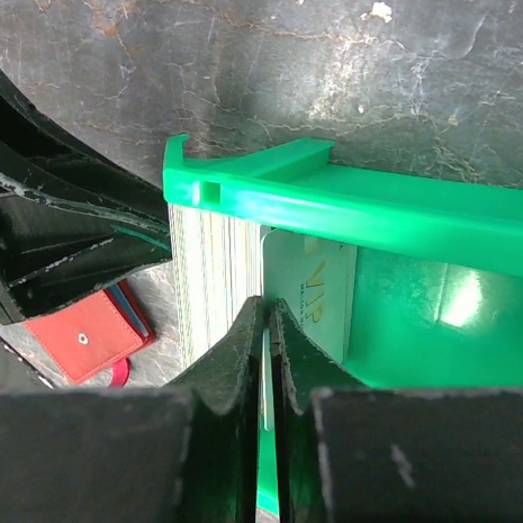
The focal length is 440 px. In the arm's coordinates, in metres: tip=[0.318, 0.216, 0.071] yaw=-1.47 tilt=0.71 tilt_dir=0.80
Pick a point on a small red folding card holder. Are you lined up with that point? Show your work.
Small red folding card holder: at (99, 331)
Spot straight below the gripper: (285, 289)
Offset right in the image: about -0.151 m
Offset up in the image: about -0.077 m
Image right, in the arm's axes = (cos(yaw), sin(yaw)) = (cos(-1.47), sin(-1.47)) = (0.101, -0.995)
Image up, in the arm's axes = (-sin(yaw), cos(yaw)) = (0.995, 0.101)
Move = offset right * image right + offset up * image up = -0.151 * (0.101, -0.995) + (-0.077) * (0.995, 0.101) = (-0.092, 0.142) m
Goal = tip + move = (0.318, 0.216) + (-0.092, 0.142) = (0.226, 0.358) m
Distance to move = sqrt((-0.092)^2 + 0.142^2) = 0.169 m
Lined up (within 0.02 m)? 0.169 >= 0.02, so no
